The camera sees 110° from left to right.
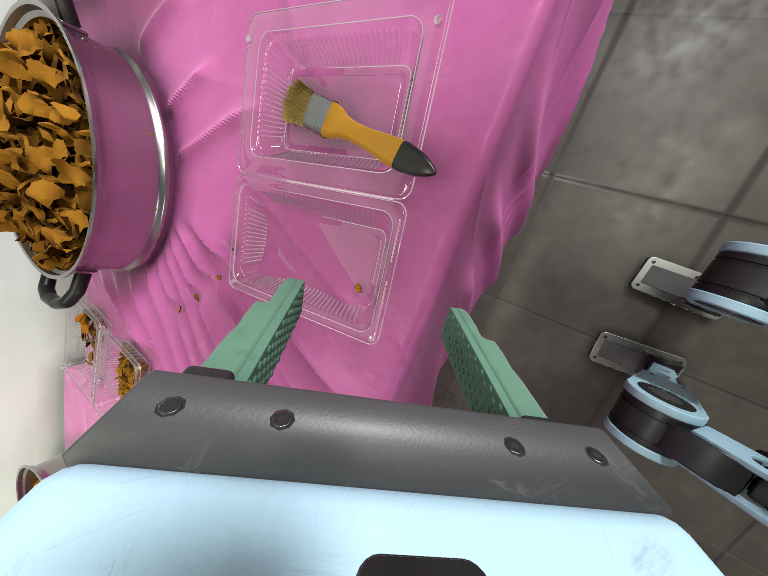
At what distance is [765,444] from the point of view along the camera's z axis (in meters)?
0.678

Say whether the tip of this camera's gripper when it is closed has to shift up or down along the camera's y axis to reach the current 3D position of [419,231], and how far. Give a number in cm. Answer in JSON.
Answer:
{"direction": "up", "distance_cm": 5.8}

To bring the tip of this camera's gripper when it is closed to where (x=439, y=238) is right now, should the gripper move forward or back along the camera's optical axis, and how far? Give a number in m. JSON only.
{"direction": "forward", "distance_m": 0.063}

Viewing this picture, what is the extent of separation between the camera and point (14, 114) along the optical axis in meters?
0.276

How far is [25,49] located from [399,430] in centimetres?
49.8

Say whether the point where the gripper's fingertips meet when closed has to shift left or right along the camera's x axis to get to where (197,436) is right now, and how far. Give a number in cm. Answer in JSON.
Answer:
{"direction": "left", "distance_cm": 2.8}

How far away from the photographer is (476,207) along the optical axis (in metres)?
0.223

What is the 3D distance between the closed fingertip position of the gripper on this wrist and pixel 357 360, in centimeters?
12.7

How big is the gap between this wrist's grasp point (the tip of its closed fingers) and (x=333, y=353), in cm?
13.8

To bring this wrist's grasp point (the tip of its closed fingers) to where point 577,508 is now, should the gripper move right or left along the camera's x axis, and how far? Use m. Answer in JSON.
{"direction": "right", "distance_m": 0.041}

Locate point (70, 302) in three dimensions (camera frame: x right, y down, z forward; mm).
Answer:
(-424, 20, 366)

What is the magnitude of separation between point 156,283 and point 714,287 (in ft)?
2.533

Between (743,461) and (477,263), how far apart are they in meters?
0.391

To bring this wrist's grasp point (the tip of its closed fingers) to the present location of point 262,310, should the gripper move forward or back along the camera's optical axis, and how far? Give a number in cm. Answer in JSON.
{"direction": "back", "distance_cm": 4.4}

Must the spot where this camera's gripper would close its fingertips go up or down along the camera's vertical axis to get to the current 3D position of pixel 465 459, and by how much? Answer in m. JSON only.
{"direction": "down", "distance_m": 0.023}

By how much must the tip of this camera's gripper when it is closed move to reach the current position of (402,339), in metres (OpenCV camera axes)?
(0.021, 0.034, 0.088)

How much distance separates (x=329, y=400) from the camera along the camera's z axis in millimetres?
61

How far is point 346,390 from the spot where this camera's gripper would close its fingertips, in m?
0.148

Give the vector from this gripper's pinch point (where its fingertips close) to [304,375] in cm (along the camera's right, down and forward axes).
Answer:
(-8.3, 8.4, 14.4)

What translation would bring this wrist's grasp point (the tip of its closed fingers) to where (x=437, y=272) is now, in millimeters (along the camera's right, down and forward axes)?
(48, -25, 69)
